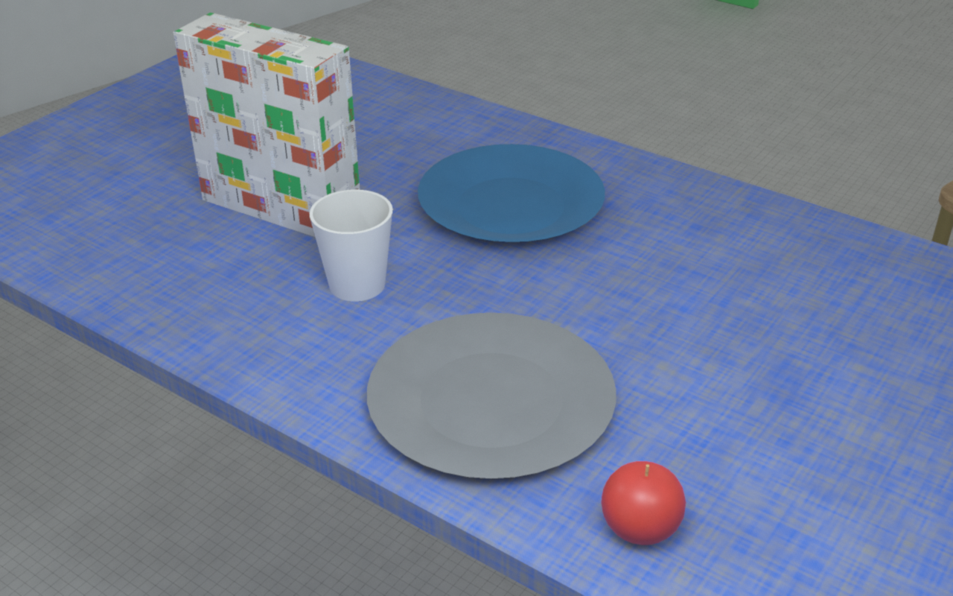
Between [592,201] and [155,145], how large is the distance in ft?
1.783

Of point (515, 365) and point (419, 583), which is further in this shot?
point (419, 583)

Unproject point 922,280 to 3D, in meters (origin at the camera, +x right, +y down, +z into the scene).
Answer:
(0.452, -0.018, 1.148)

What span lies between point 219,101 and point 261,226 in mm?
142

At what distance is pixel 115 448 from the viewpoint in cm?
214.6

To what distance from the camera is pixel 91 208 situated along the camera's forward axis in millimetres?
1269

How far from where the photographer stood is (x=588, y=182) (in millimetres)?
1271

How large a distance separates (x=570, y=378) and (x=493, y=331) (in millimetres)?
95

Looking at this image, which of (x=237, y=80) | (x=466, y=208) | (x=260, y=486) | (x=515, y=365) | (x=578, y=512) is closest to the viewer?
(x=578, y=512)

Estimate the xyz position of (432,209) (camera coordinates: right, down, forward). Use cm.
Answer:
(-4.8, -9.5, 122.5)

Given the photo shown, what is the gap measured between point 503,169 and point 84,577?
109.5cm

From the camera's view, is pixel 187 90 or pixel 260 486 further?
pixel 260 486

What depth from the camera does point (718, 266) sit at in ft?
3.840

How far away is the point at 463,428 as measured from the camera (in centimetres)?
97.2

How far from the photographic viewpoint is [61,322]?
1126 mm

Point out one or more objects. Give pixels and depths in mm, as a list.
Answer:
- box (267, 118): 1157 mm
- plate (511, 192): 1282 mm

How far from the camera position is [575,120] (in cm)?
319.1

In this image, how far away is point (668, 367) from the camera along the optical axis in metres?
1.041
